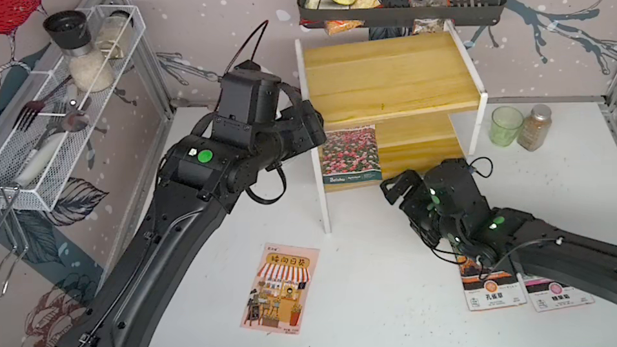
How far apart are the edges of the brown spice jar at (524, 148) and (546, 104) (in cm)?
11.4
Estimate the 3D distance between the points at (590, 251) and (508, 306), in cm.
39.3
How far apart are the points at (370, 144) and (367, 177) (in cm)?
8.3
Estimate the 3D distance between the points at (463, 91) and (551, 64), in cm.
54.8
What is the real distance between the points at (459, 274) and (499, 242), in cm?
33.8
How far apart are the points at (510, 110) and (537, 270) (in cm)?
59.1
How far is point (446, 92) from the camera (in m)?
0.785
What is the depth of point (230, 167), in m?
0.483
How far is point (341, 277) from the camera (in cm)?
92.5
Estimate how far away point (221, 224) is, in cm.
50.5
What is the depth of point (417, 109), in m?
0.760
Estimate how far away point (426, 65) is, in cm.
83.5
